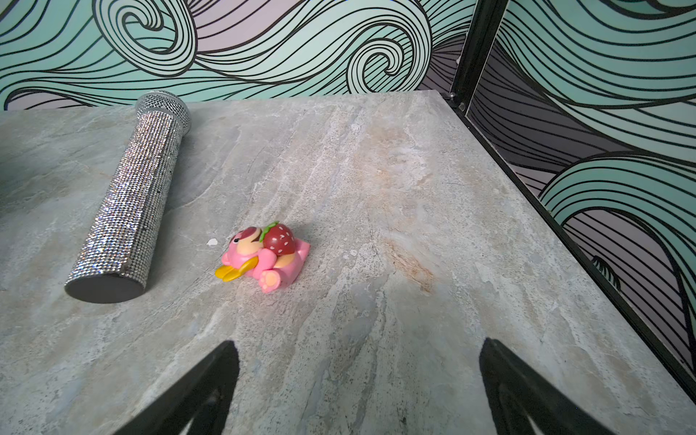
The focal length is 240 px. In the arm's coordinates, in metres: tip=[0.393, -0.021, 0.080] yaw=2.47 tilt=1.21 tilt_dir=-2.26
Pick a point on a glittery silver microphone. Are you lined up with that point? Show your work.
Glittery silver microphone: at (107, 277)
Going straight down, the gripper lands at: (344, 392)
Error right in the image ≈ -0.163 m
Error up in the image ≈ 0.053 m
Image right, in the arm's axes = (cos(yaw), sin(yaw)) = (cos(2.47), sin(2.47)) = (-0.783, 0.622)
Image up, in the arm's axes = (-sin(yaw), cos(yaw)) = (-0.622, -0.783)
Move = error right × image right + error up × image up = -0.163 × (-0.783, 0.622) + 0.053 × (-0.622, -0.783) = (0.095, -0.143) m
New position = tip + move = (0.393, -0.021) + (0.095, -0.143) = (0.488, -0.164) m
Distance to move = √(0.095² + (-0.143)²) = 0.172 m
Lined up (within 0.02 m)? 0.172 ≥ 0.02, so no
